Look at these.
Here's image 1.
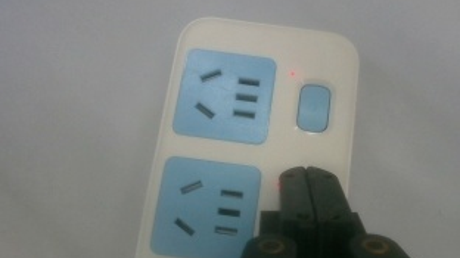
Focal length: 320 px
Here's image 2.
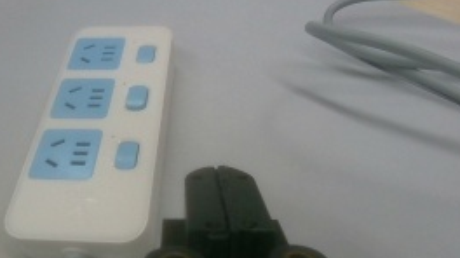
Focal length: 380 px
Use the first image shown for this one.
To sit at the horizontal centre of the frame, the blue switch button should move left.
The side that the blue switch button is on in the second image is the left.
